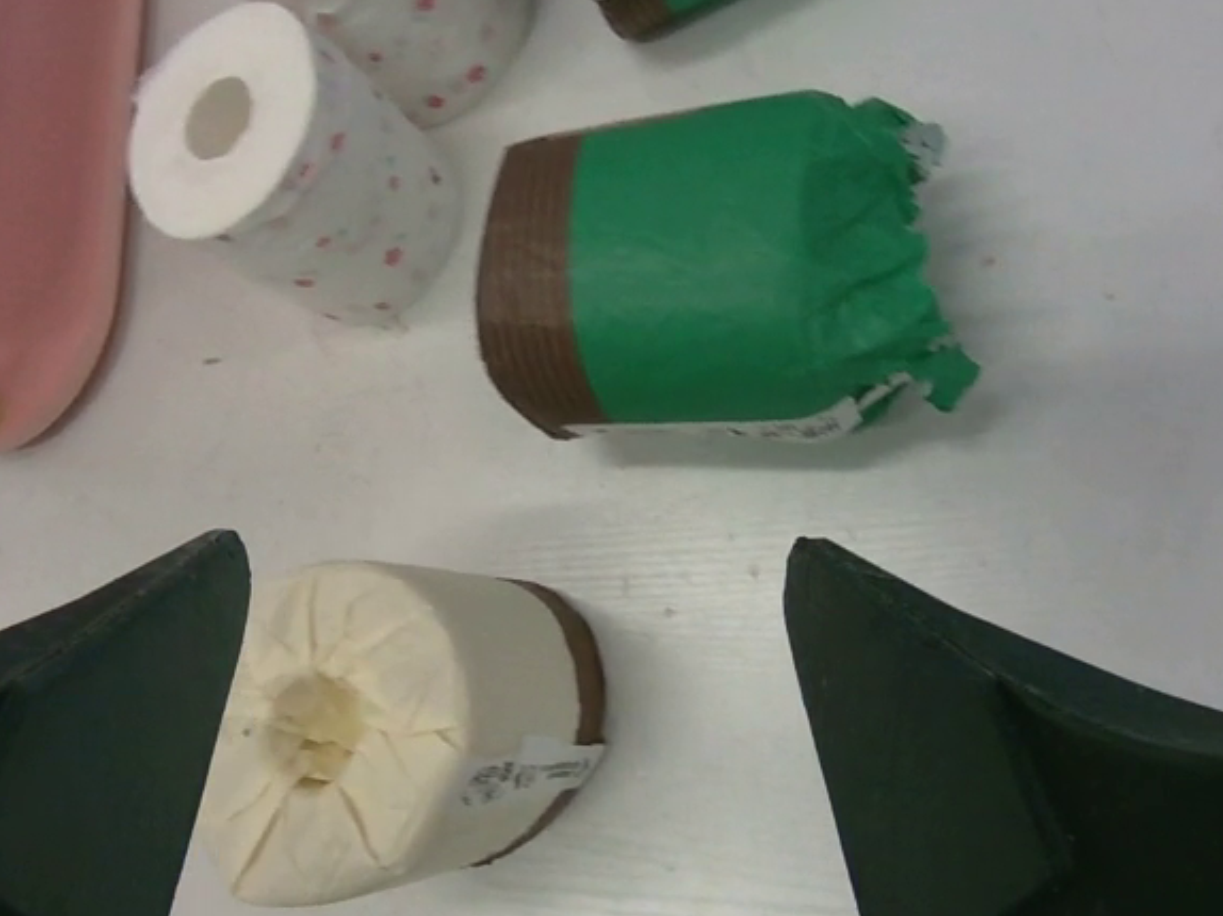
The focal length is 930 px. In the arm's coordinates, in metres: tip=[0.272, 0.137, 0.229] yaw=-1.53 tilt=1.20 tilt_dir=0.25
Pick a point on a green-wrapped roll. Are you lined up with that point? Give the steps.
Green-wrapped roll: at (706, 295)
Spot straight below the gripper: (802, 633)
Gap right in the image ≈ -0.003 m
Gap up in the image ≈ 0.098 m
Image right, in the arm's axes = (cos(yaw), sin(yaw)) = (cos(-1.53), sin(-1.53)) = (0.041, -0.999)
Image up, in the arm's axes = (-sin(yaw), cos(yaw)) = (0.999, 0.041)
Move = gap right × image right + gap up × image up = -0.003 × (0.041, -0.999) + 0.098 × (0.999, 0.041) = (0.098, 0.007) m
Goal = tip + move = (0.272, 0.137) + (0.098, 0.007) = (0.370, 0.144) m
Distance to move = √(0.098² + 0.007²) = 0.098 m
Lined up (within 0.02 m)? 0.098 ≥ 0.02, so no
